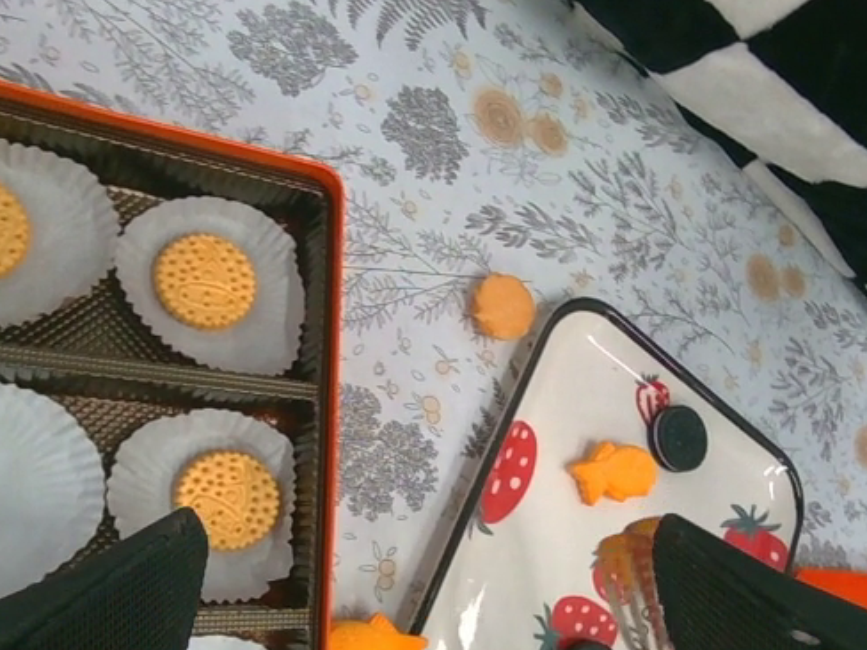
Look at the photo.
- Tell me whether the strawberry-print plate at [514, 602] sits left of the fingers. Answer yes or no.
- no
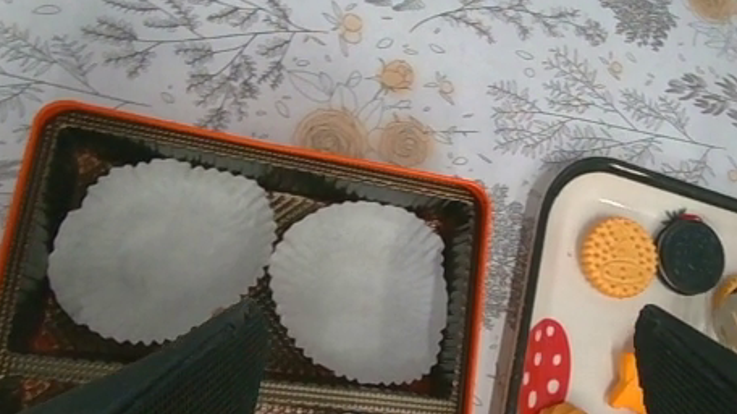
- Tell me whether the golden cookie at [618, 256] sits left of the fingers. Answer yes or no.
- no
